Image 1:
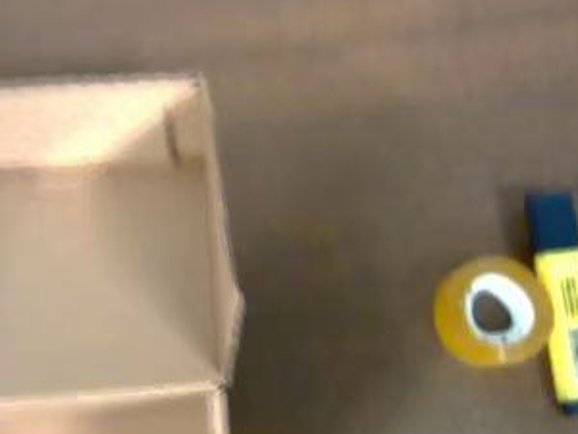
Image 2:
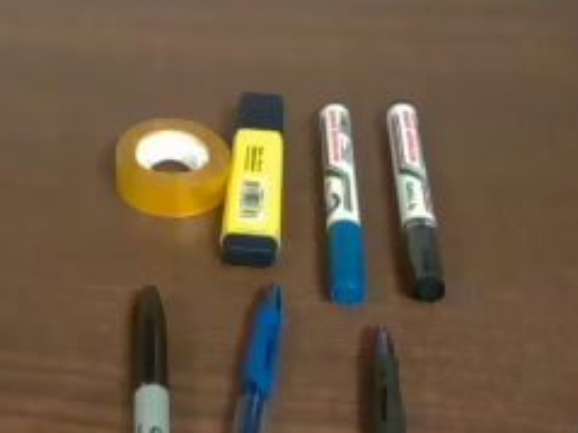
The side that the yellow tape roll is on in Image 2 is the left.
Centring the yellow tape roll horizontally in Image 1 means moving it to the left.
